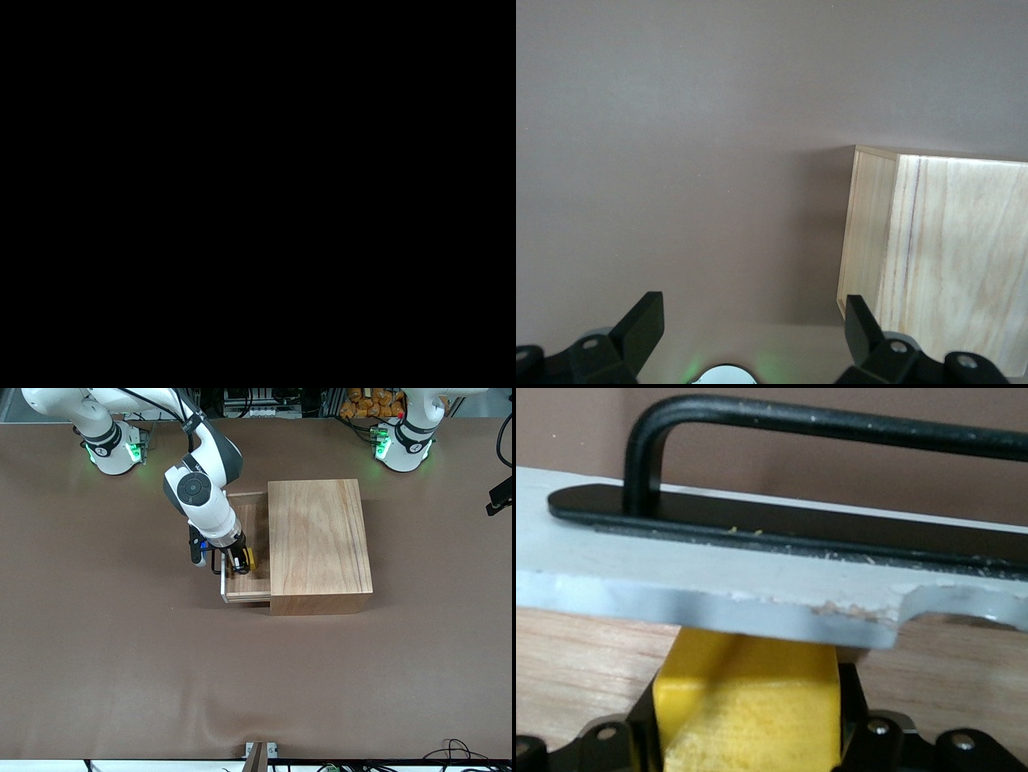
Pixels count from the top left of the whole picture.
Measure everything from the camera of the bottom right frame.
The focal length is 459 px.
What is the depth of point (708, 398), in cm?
10.5
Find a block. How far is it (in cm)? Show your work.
Position in the image: (749, 711)
Edge pixels: (654, 714), (840, 714)
Size in the image = 840 − 654 = 186 px
True size ≈ 5.0 cm
Distance from the camera = focal length × true size ÷ size in the image = 459 × 5.0 ÷ 186 = 12.3 cm
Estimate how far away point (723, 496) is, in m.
0.139
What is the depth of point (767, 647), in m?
0.131
